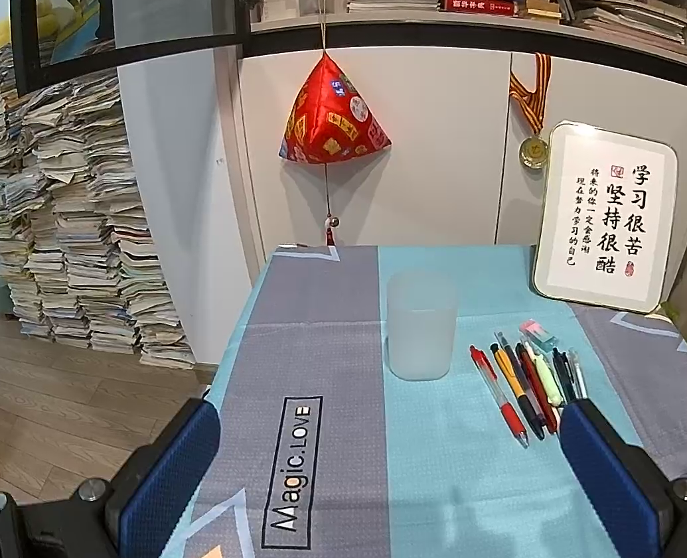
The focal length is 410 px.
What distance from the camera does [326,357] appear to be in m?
0.444

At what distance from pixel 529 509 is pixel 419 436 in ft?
0.394

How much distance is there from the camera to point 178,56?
2.073 feet

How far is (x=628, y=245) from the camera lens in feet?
1.445

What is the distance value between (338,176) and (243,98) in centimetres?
25.2

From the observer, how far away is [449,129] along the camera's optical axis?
0.719m

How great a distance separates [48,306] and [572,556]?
1584mm

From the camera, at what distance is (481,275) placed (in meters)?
0.554

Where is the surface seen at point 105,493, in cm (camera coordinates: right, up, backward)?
(-5.3, -4.5, -6.7)

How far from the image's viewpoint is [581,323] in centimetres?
44.5

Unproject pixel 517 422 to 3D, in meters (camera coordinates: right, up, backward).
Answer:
(0.158, -0.134, -0.336)

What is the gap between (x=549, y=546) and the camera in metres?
0.234

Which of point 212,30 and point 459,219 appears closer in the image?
point 212,30

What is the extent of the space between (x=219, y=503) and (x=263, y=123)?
0.676 meters

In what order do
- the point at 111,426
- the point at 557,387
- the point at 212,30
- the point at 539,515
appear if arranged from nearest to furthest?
the point at 539,515
the point at 557,387
the point at 212,30
the point at 111,426

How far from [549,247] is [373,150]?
14.85 inches

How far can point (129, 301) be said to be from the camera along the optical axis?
1.096 metres

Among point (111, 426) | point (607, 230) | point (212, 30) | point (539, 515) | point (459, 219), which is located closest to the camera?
point (539, 515)

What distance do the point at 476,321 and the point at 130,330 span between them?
1.094m

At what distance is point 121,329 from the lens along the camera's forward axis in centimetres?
117.0

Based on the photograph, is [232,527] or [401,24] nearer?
[232,527]

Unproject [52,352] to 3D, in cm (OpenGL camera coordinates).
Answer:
(-111.5, -26.5, -123.2)

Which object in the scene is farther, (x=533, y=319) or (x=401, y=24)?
(x=401, y=24)
